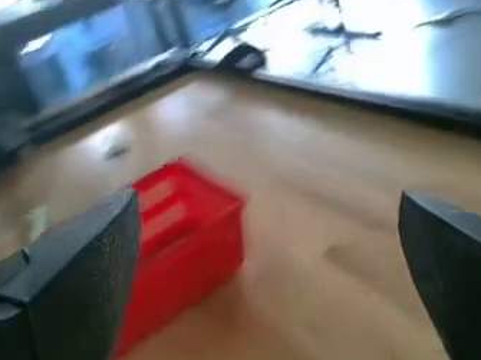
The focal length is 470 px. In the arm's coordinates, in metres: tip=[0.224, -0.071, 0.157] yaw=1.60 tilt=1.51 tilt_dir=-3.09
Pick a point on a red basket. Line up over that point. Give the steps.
Red basket: at (190, 260)
Spot straight below the gripper: below the image
Error right in the image ≈ -0.081 m
Error up in the image ≈ 0.157 m
Image right, in the arm's axes = (cos(yaw), sin(yaw)) = (cos(1.60), sin(1.60)) = (-0.029, 1.000)
Image up, in the arm's axes = (-sin(yaw), cos(yaw)) = (-1.000, -0.029)
Move = error right × image right + error up × image up = -0.081 × (-0.029, 1.000) + 0.157 × (-1.000, -0.029) = (-0.155, -0.086) m
New position = tip + move = (0.224, -0.071) + (-0.155, -0.086) = (0.069, -0.157) m
Length of the move = √((-0.155)² + (-0.086)²) = 0.177 m
Lined up before the move (within 0.02 m)? 0.177 ≥ 0.02, so no
